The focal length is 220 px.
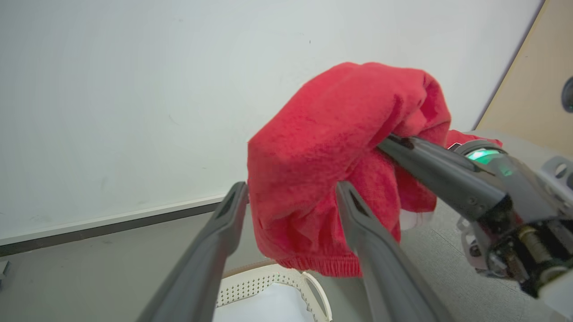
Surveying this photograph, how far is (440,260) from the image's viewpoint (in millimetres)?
412

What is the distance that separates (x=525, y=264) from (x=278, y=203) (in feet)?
0.39

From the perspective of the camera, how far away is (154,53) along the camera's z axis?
511 mm

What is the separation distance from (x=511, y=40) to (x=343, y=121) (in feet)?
5.71

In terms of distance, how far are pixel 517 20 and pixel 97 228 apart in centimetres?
210.3

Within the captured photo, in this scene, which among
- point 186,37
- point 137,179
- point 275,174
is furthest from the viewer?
point 137,179

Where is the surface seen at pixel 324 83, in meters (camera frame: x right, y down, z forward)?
(0.022, -0.051, 0.128)

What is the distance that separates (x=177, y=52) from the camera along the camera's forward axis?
531 mm

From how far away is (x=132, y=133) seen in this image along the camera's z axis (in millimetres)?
579

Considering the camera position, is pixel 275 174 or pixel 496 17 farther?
pixel 496 17

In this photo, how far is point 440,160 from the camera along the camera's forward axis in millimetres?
127

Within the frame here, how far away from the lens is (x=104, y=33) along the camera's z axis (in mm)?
451

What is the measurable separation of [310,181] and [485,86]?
1.74 metres

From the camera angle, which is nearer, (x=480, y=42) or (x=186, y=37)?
(x=186, y=37)

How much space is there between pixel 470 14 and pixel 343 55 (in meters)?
0.68

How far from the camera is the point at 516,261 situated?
0.10 m

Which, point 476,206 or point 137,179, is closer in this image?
point 476,206

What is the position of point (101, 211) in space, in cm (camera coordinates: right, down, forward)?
(-56.4, 12.5, 64.7)

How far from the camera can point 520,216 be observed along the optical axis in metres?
0.10

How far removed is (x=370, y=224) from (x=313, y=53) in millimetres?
731

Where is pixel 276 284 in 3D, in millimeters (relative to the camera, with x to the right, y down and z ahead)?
(-27, 294, 559)

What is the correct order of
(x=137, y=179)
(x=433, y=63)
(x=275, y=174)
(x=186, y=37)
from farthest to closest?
(x=433, y=63) > (x=137, y=179) > (x=186, y=37) > (x=275, y=174)

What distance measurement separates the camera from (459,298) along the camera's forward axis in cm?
38.2
